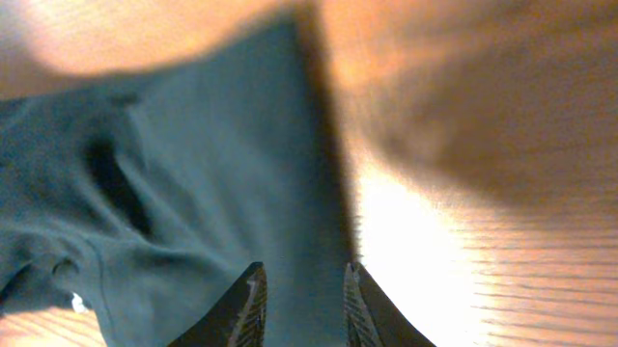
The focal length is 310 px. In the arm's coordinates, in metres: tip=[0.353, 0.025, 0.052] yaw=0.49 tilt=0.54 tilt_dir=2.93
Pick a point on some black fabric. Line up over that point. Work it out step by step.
Black fabric: at (168, 187)
Going straight down, the gripper lands at: (361, 232)
Error right in the picture ≈ -0.131 m
Error up in the picture ≈ 0.013 m
Picture right, in the arm's axes = (cos(yaw), sin(yaw)) = (cos(0.49), sin(0.49)) = (0.882, 0.471)
Picture up, in the arm's axes = (-sin(yaw), cos(yaw)) = (-0.471, 0.882)
Move = error right × picture right + error up × picture up = -0.131 × (0.882, 0.471) + 0.013 × (-0.471, 0.882) = (-0.122, -0.050) m
New position = tip + move = (0.353, 0.025) + (-0.122, -0.050) = (0.231, -0.025) m
Distance to move = √((-0.122)² + (-0.050)²) = 0.132 m
Already lined up (within 0.02 m)? 0.132 ≥ 0.02, so no
